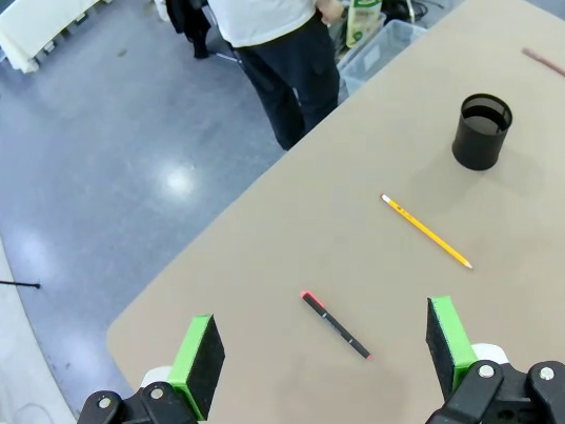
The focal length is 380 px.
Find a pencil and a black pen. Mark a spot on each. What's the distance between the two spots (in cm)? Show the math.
Pencil: at (386, 199), depth ≈ 60.1 cm
Black pen: at (307, 296), depth ≈ 54.8 cm
Offset across the image ≈ 18.9 cm
Depth offset = 60.1 - 54.8 = 5.3 cm
Distance = √(offset across the image² + depth offset²) = √(18.9² + 5.3²) = 19.6 cm
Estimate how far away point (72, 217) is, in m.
1.922
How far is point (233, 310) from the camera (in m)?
0.565
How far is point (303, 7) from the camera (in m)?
0.936
